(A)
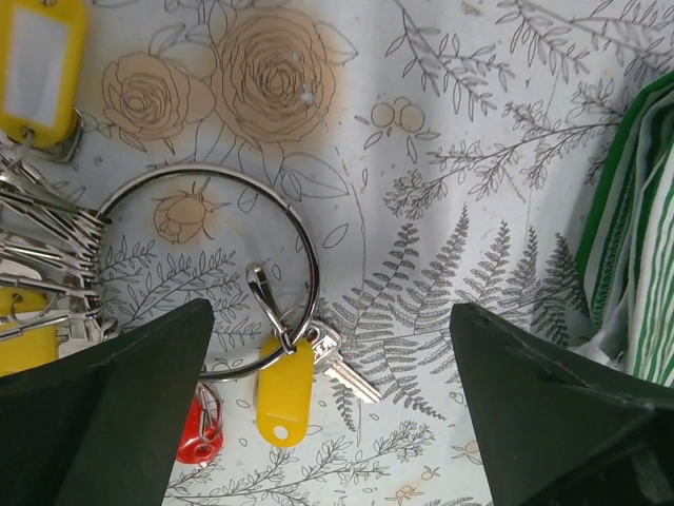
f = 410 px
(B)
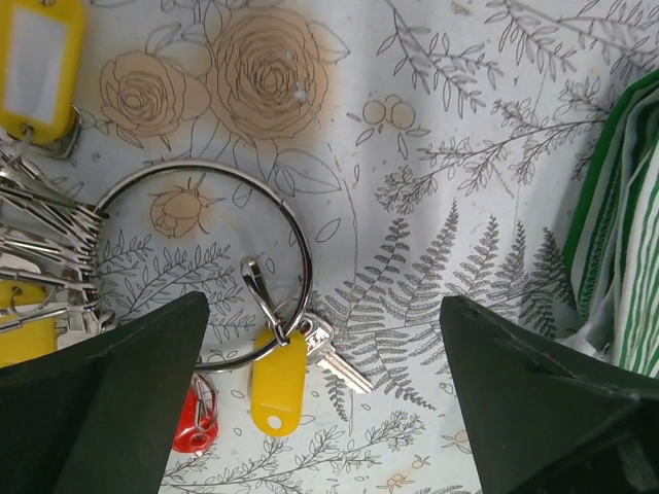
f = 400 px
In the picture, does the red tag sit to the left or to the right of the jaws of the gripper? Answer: left
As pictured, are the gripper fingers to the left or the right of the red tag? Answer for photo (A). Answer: right
